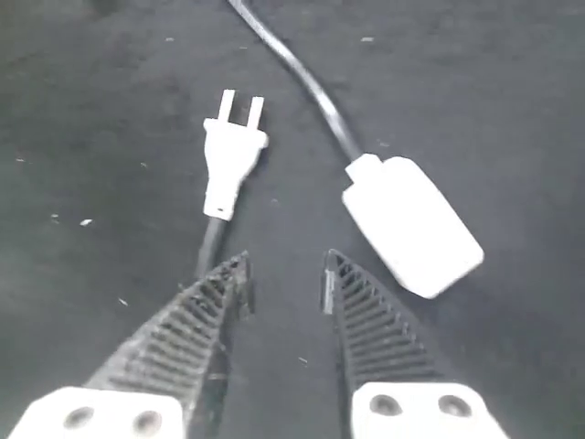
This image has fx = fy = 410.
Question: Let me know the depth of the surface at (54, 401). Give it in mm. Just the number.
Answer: 74

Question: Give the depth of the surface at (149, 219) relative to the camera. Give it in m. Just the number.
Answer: 0.180

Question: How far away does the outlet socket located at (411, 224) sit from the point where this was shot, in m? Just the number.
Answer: 0.153

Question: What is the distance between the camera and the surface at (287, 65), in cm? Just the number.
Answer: 18.1

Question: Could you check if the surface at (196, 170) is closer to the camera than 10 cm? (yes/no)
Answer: no

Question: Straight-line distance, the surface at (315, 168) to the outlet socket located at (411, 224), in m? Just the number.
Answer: 0.048

